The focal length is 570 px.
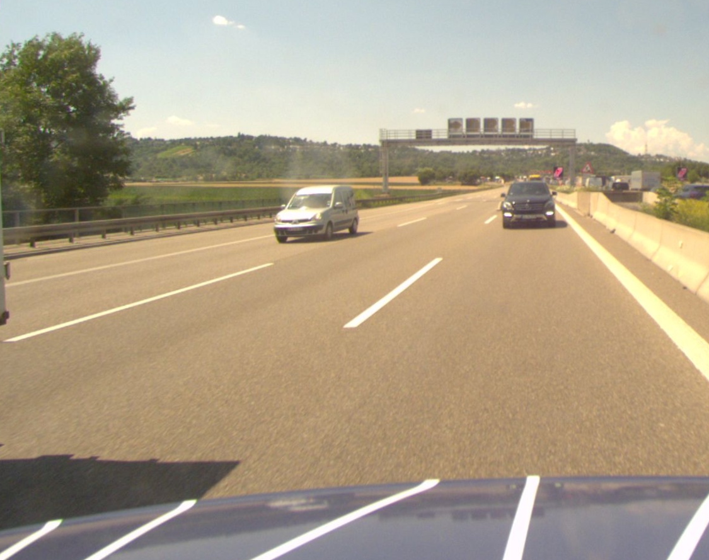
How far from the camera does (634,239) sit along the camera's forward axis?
12766 mm

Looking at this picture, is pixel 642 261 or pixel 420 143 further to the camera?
pixel 420 143

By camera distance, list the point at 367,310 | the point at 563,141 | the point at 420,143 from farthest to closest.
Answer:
the point at 420,143
the point at 563,141
the point at 367,310

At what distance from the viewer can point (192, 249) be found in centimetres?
1985

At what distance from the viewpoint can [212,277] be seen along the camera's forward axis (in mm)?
13089

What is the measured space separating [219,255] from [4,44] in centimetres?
1345

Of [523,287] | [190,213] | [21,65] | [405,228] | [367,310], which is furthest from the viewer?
[190,213]

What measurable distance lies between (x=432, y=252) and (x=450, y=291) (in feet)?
18.1

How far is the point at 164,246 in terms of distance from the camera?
21265mm

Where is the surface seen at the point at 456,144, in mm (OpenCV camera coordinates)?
(10911, -14235, 60065)

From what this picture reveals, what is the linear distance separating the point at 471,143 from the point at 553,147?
30.0ft

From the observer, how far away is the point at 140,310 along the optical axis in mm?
9909

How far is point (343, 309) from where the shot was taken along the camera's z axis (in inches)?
341

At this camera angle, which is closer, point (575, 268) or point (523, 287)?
point (523, 287)

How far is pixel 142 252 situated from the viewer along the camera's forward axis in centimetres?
1968

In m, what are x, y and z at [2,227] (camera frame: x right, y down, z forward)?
(-1.98, -0.37, 4.25)

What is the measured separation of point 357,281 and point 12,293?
7.03m

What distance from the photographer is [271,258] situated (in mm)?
15836

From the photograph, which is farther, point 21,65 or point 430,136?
point 430,136

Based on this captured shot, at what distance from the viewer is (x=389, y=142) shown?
61.4m

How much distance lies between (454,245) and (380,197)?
36.2 m

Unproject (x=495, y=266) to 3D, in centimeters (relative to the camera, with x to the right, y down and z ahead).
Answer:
(292, -22, 1170)

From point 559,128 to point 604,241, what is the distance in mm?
45705
